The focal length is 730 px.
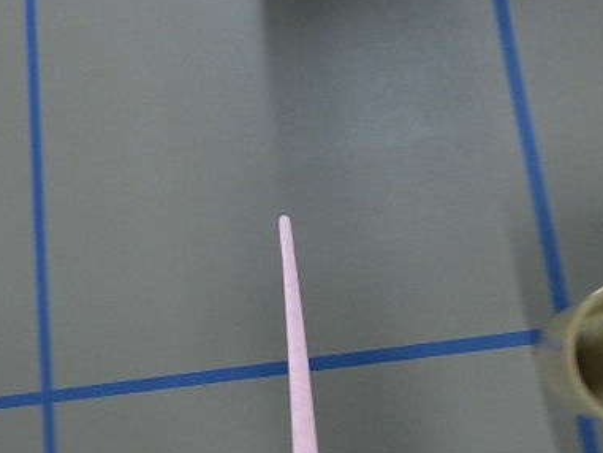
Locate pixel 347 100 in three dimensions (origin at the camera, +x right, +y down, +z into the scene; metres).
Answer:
(0.035, -0.097, 0.571)

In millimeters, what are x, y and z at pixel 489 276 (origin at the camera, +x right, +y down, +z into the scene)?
(133, 36, 527)

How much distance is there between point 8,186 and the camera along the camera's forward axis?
2.054 ft

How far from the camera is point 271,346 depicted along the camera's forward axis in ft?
1.811

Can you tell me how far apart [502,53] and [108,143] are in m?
0.320

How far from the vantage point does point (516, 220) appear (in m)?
0.528

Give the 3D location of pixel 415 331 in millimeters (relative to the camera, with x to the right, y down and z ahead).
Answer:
(82, 76, 533)

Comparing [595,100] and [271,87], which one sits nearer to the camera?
[595,100]

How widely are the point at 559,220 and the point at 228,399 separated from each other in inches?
10.72

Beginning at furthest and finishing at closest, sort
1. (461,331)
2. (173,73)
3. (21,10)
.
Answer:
(21,10), (173,73), (461,331)

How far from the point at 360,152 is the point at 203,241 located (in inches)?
5.53

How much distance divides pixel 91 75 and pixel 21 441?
314mm

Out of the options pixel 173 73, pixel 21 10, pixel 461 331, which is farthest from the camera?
pixel 21 10

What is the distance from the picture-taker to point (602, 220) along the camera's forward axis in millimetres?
516

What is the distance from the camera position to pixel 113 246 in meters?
0.595

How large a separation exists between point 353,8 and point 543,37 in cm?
14.3

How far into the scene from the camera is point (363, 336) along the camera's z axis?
542 millimetres

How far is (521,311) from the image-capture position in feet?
1.703

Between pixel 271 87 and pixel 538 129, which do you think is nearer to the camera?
pixel 538 129

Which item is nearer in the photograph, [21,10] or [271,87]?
[271,87]

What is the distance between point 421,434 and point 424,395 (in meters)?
0.028

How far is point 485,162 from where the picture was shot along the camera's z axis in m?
0.540

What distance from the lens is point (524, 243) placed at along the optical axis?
52.5cm
